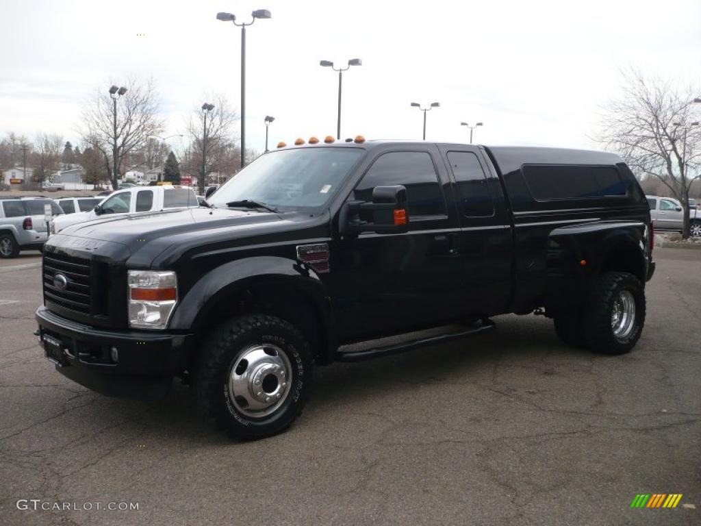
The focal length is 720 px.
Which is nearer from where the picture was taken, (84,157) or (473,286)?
(473,286)

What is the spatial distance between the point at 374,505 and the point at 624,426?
2171 millimetres

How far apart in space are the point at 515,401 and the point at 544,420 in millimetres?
480

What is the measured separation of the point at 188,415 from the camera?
511 centimetres

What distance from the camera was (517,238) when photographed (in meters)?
6.17

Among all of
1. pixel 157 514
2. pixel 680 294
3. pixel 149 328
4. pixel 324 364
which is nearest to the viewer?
pixel 157 514

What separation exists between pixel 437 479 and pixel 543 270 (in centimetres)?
291

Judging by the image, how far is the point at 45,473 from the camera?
13.4 feet

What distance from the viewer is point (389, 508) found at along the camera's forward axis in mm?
3674

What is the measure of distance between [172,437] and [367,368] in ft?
7.52

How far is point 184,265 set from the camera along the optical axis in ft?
14.0

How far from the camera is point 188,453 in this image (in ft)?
14.5

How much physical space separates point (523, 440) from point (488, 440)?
229 mm

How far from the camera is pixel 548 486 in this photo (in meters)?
3.95

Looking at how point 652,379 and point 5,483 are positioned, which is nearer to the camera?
point 5,483

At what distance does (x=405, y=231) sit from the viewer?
17.6 ft

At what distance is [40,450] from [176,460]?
2.89 ft

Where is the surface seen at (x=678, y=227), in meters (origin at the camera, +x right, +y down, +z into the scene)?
(13.69, -1.50, 29.94)

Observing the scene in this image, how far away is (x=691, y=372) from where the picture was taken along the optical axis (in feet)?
21.1

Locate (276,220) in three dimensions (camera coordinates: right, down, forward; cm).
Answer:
(-51, -29, 493)

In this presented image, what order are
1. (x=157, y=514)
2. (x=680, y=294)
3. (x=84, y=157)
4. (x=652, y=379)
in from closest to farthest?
(x=157, y=514) < (x=652, y=379) < (x=680, y=294) < (x=84, y=157)

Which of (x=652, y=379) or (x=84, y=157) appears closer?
(x=652, y=379)

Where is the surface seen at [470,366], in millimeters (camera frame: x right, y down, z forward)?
(1114, 955, 6645)
